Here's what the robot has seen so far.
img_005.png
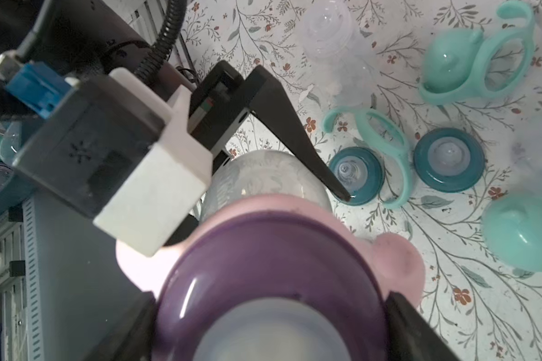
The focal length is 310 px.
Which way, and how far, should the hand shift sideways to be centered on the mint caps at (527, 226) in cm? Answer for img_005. Right: 21.9 centimetres.
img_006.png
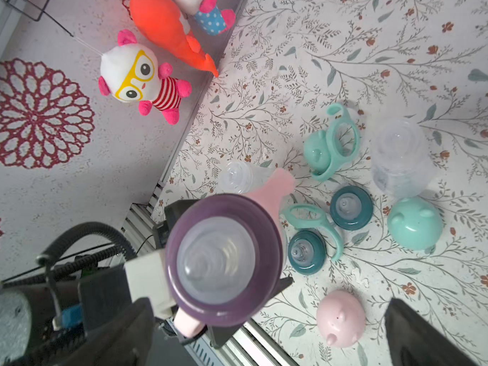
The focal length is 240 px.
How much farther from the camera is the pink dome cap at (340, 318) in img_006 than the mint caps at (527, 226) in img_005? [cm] 5.9 centimetres.
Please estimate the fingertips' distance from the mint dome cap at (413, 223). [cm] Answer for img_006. 28.1 centimetres.
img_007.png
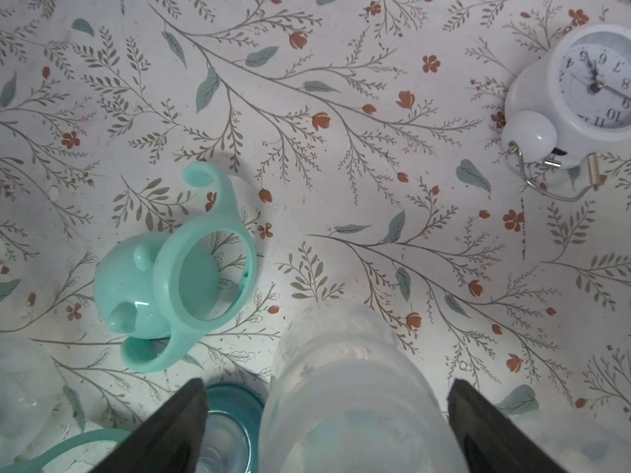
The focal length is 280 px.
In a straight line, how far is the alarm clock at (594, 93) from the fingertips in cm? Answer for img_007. 26.4 centimetres.
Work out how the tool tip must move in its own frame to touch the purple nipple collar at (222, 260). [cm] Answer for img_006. Left: 2.3 centimetres, up: 0.5 centimetres, forward: 2.2 centimetres.
